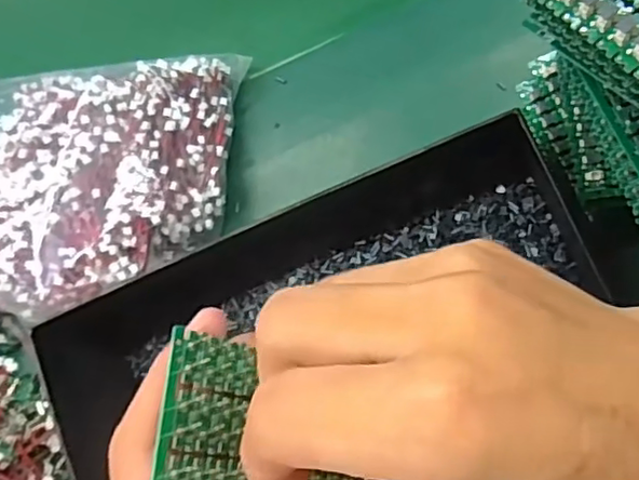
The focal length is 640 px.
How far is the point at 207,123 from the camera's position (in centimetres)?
37.4

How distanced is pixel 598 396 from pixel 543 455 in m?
0.021

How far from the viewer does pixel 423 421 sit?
0.124 m

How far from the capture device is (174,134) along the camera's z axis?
36.5 cm

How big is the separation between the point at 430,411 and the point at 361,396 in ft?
0.052

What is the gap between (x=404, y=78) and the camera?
373 millimetres

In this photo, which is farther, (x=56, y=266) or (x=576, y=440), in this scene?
(x=56, y=266)

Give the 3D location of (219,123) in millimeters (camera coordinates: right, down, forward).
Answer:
(-52, -67, 378)

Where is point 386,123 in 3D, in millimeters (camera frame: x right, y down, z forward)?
(42, -69, 372)

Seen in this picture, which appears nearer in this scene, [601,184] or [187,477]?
[187,477]

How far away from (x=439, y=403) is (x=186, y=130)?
27.6 cm

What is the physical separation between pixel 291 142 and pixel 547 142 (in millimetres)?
153

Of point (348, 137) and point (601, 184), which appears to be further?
point (348, 137)

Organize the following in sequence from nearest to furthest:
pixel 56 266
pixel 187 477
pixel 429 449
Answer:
pixel 429 449, pixel 187 477, pixel 56 266

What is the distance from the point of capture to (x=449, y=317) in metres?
0.135

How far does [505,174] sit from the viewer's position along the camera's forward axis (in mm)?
307

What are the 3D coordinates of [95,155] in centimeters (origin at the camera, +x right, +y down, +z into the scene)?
(-10.7, -4.5, 35.5)

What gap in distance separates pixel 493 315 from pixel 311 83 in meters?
0.275

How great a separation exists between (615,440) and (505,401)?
0.033m

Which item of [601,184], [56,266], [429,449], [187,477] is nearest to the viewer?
[429,449]

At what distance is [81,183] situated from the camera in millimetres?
354

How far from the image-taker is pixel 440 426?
123 mm

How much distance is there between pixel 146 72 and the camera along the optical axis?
14.36 inches
